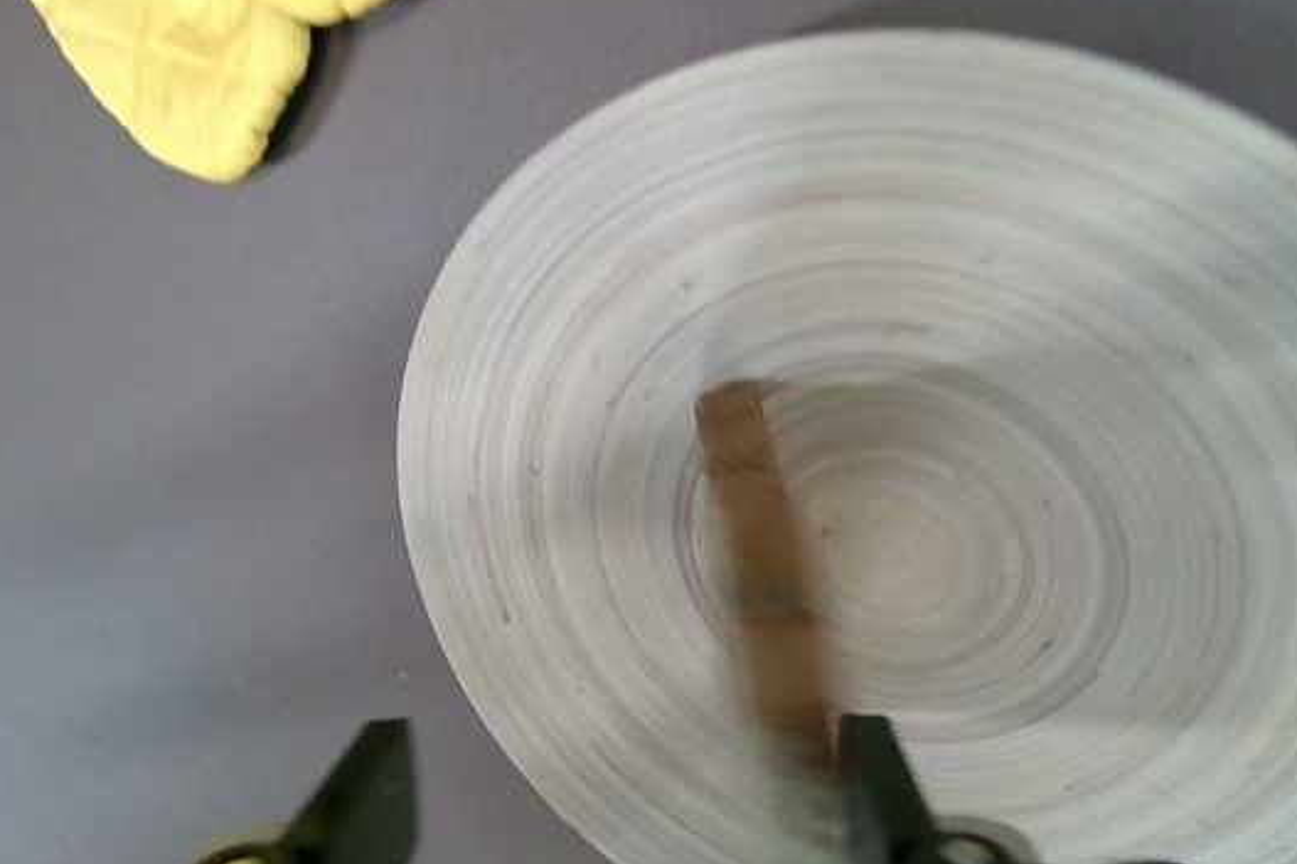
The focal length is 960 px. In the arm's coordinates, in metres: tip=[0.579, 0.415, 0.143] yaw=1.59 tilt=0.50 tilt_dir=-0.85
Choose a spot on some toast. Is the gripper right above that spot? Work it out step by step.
Toast: pixel (759, 537)
Spot straight below the gripper: (734, 577)
Error right in the picture ≈ 0.002 m
Error up in the picture ≈ 0.007 m
Picture right, in the arm's axes = (cos(yaw), sin(yaw)) = (cos(1.59), sin(1.59)) = (-0.019, 1.000)
Picture up, in the arm's axes = (-sin(yaw), cos(yaw)) = (-1.000, -0.019)
Move = error right × picture right + error up × picture up = 0.002 × (-0.019, 1.000) + 0.007 × (-1.000, -0.019) = (-0.007, 0.002) m
Target = tip + move = (0.579, 0.415) + (-0.007, 0.002) = (0.572, 0.417) m
Distance to move = √((-0.007)² + 0.002²) = 0.007 m
Lined up (within 0.02 m)? 0.007 < 0.02, so yes
